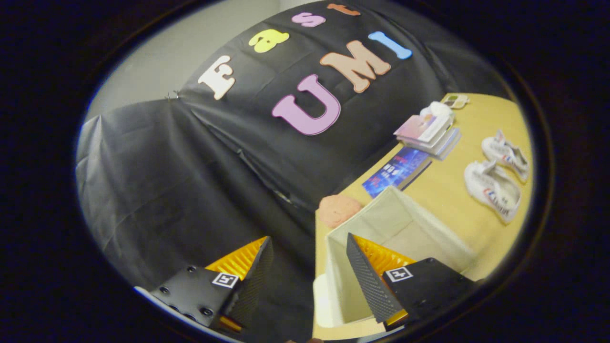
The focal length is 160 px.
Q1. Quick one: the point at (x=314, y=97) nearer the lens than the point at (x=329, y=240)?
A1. no

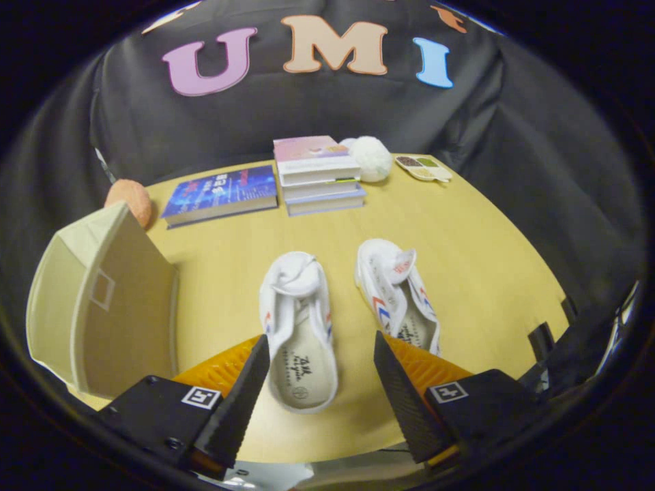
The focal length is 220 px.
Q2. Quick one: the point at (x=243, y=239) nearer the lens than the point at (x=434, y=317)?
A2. no

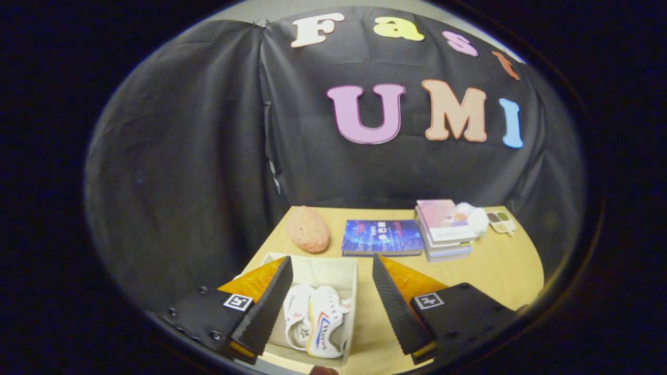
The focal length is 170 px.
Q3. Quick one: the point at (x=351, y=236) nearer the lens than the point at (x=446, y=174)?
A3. yes

